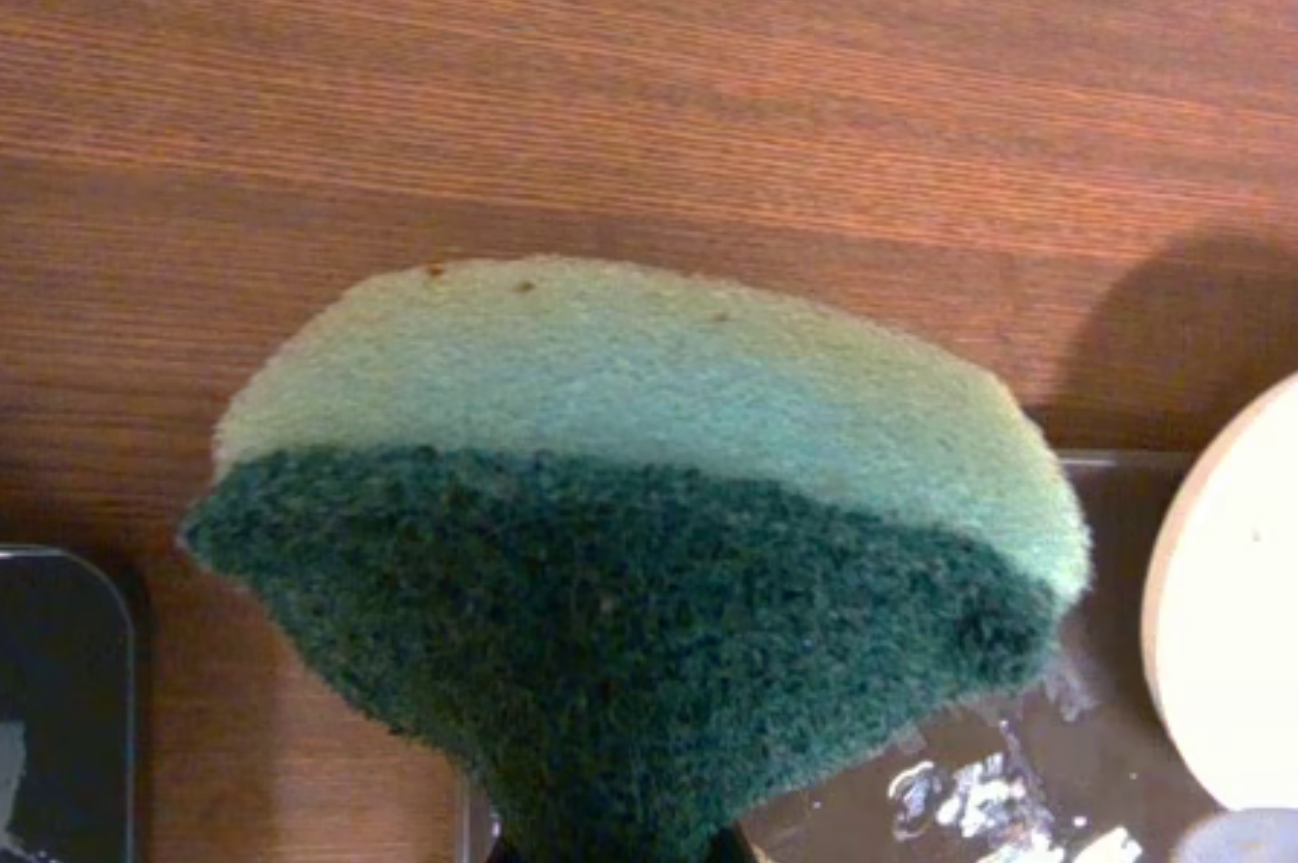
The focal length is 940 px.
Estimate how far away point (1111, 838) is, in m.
0.354
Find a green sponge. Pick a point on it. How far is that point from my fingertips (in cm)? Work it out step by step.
Where the fingertips would meet: at (621, 794), depth ~ 9.5 cm
Green sponge: at (644, 522), depth ~ 6.2 cm
Forward = object depth - fingertip depth = 6.2 - 9.5 = -3.3 cm
Right of the fingertips ~ 0.2 cm
Down from the fingertips ~ -3.0 cm
Straight-line distance = sqrt(forward**2 + right**2 + down**2) = sqrt((-3.3)**2 + 0.2**2 + (-3.0)**2) = 4.5 cm
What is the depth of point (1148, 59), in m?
0.337
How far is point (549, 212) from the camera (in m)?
0.300
